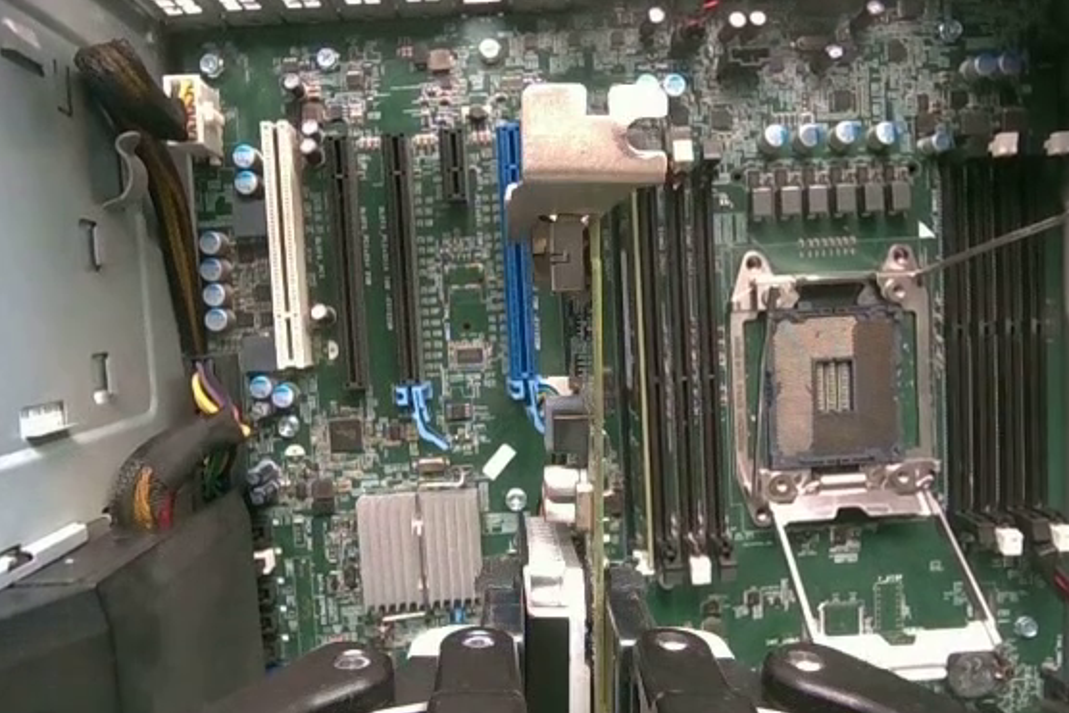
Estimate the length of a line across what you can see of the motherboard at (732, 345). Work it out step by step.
True size: about 31.3 cm
Opposite edges: (216, 357), (1058, 339)
Size in pixels = sqrt((1058 - 216)^2 + (357 - 339)^2) = 842 px
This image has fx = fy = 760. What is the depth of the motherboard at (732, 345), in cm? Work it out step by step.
Distance = focal length * true size / size in pixels = 760 * 31.3 / 842 = 28.3 cm
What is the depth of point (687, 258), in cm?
27.7
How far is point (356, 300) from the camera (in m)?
0.275
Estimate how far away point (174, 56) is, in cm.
27.0
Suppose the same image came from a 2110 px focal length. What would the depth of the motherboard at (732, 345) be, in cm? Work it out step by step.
Distance = focal length * true size / size in pixels = 2110 * 31.3 / 842 = 78.4 cm
